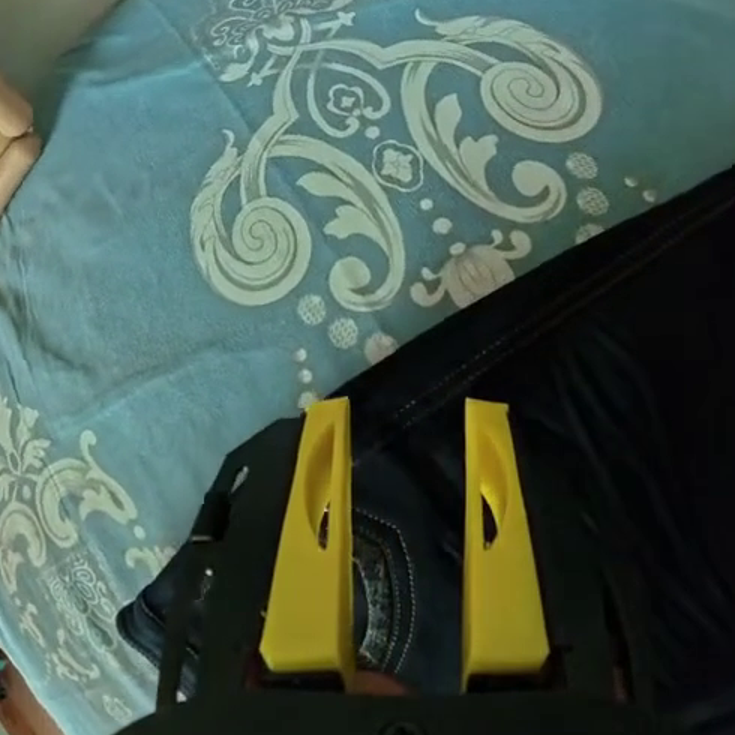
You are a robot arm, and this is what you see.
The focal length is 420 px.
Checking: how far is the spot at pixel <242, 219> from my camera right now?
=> 285 millimetres
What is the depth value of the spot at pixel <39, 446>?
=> 341 millimetres
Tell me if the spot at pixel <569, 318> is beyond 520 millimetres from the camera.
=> nope
